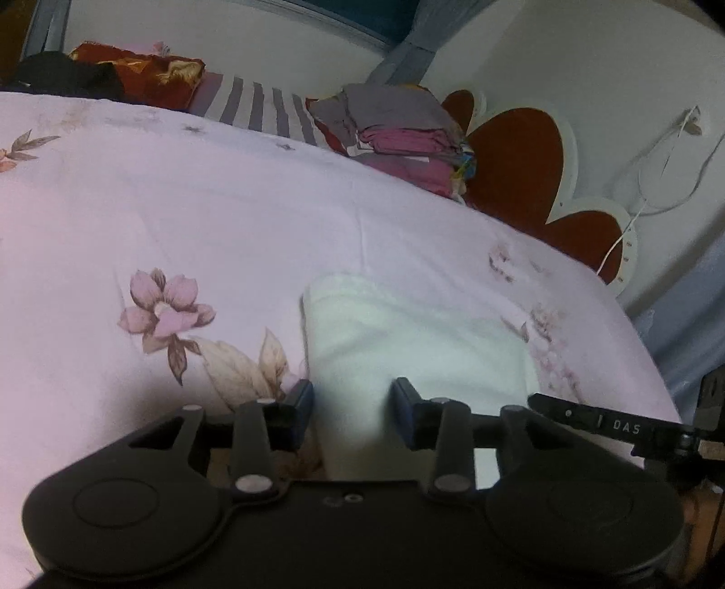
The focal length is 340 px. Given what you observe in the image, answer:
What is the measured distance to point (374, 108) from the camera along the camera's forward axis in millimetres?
1203

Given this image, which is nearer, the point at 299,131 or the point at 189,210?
the point at 189,210

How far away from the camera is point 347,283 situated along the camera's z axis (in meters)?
0.209

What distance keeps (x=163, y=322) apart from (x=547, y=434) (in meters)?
0.166

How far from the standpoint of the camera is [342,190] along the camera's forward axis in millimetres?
322

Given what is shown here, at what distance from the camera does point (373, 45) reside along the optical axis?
1311mm

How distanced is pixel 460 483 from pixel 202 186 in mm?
247

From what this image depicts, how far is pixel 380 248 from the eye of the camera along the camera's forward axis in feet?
0.950

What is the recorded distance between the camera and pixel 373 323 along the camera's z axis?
190mm

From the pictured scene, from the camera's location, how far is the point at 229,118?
0.931 metres

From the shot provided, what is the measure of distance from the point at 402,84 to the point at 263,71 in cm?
69.9

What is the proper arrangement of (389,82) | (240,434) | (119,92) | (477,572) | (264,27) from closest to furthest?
(477,572)
(240,434)
(119,92)
(264,27)
(389,82)

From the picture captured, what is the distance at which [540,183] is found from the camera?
1.088m

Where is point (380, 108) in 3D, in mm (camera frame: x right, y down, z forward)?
(103, -824, 1204)

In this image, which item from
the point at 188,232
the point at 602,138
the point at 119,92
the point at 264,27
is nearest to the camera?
the point at 188,232

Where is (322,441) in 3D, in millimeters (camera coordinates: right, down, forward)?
(-15, 61, 148)

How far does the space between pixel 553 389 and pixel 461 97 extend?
5.543 ft

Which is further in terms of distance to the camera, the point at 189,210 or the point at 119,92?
the point at 119,92

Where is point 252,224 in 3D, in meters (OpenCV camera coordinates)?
(-0.073, -0.060, 0.226)

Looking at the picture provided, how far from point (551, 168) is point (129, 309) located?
135.7 cm

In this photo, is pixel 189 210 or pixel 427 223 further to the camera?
pixel 427 223

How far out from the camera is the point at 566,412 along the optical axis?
21.2 centimetres

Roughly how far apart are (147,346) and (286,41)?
1.675 meters
